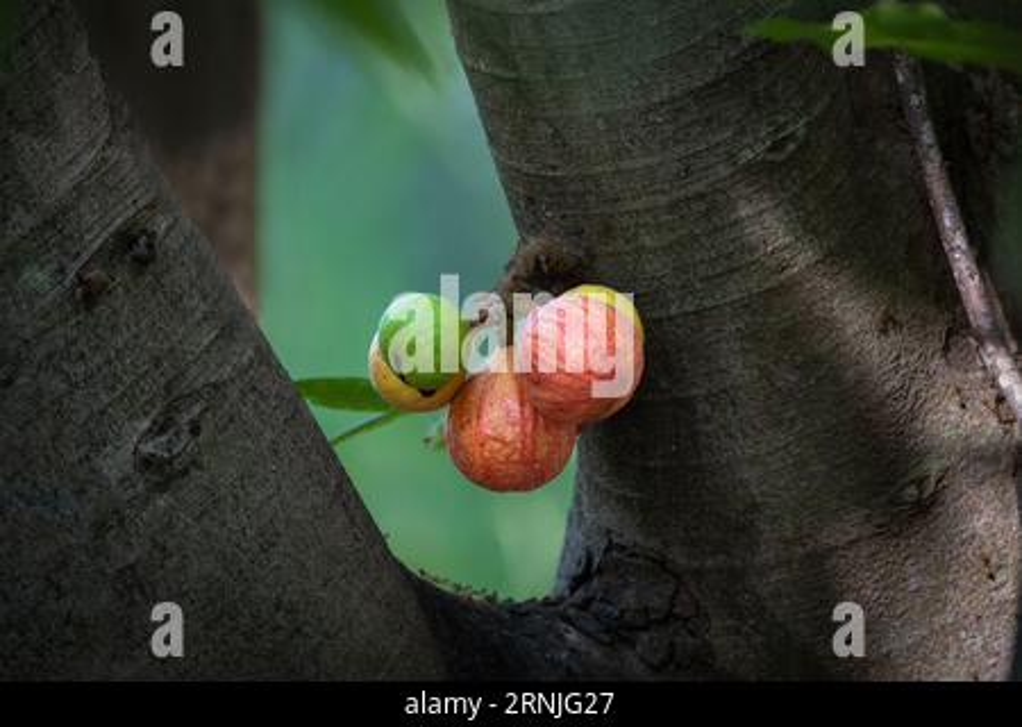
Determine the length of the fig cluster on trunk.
6.0 centimetres

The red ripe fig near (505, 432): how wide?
3.0 centimetres

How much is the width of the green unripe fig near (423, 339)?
2.3 centimetres

